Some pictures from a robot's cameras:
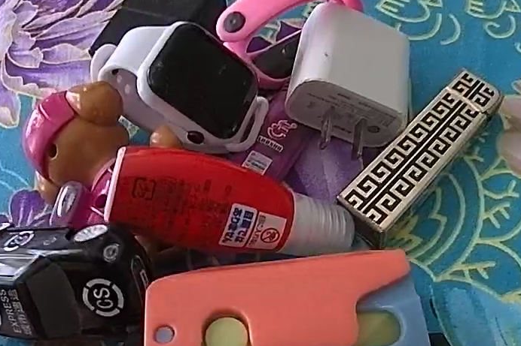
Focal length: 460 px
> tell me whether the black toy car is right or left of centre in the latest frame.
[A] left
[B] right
A
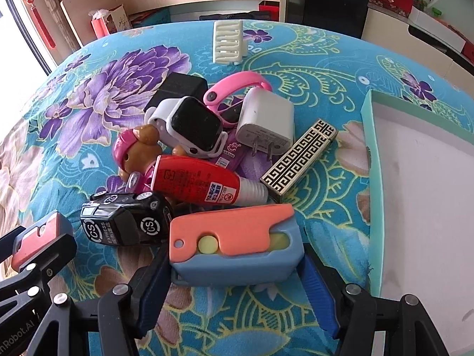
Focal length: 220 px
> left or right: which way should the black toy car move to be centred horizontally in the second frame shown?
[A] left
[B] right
B
